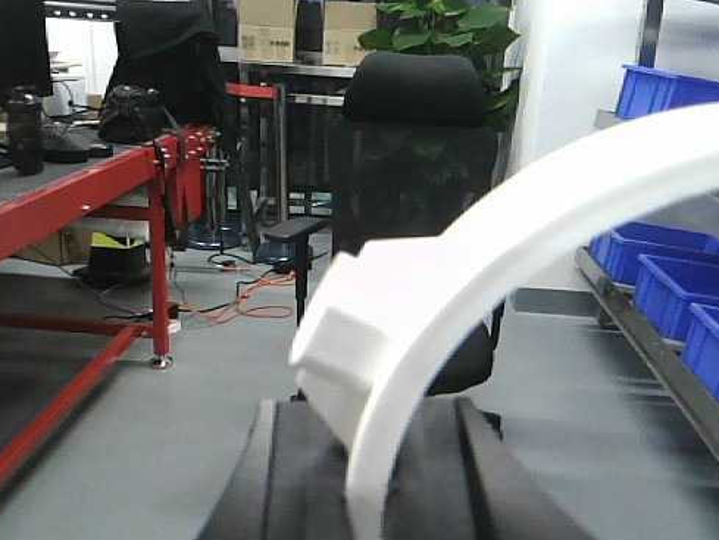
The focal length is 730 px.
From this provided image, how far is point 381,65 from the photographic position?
2.041 meters

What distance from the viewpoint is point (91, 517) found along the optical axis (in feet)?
5.799

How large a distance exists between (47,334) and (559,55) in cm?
213.7

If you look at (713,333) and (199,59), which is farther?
(199,59)

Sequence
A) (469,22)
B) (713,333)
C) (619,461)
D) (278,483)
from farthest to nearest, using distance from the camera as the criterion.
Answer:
(469,22), (619,461), (713,333), (278,483)

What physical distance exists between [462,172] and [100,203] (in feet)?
3.253

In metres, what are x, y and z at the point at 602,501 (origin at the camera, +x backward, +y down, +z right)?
(-1.899, 0.593, 0.622)

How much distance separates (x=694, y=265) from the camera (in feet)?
7.354

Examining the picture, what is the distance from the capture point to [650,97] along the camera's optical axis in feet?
7.087

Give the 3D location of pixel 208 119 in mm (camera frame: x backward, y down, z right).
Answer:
(-2724, -560, -565)

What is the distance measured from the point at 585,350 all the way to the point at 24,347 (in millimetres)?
2014

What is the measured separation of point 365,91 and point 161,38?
831 millimetres

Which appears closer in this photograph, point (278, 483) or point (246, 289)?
point (278, 483)

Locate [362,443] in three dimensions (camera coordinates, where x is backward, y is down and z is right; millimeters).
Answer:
(-83, 20, 0)

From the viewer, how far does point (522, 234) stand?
0.081 m

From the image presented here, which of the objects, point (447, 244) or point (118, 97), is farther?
point (118, 97)

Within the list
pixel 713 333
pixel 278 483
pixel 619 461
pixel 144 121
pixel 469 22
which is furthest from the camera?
pixel 469 22

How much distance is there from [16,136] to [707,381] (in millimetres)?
1754

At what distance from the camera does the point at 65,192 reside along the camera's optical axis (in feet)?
5.792

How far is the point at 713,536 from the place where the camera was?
5.854ft

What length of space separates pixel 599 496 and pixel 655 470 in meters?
0.224

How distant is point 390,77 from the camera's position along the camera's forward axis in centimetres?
203.4

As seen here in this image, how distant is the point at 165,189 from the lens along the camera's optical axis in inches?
92.19
